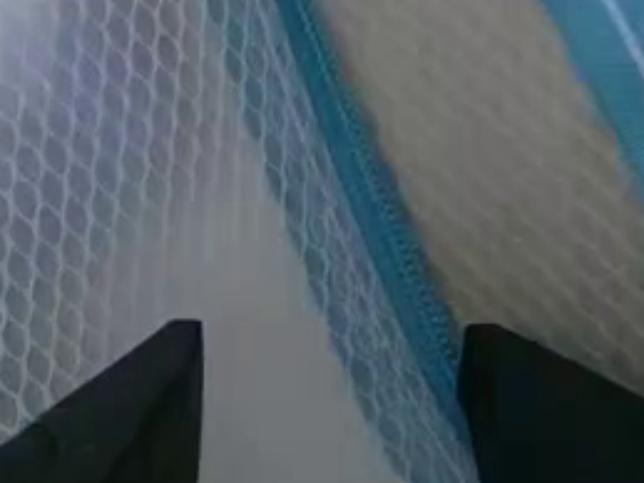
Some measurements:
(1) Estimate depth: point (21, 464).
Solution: I'd estimate 6.3 centimeters.
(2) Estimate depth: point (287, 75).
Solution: I'd estimate 13.0 centimeters.
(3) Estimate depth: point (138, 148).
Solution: I'd estimate 13.5 centimeters.
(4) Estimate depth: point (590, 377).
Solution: I'd estimate 8.9 centimeters.
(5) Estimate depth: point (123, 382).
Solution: I'd estimate 8.1 centimeters.
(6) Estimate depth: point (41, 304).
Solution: I'd estimate 13.2 centimeters.
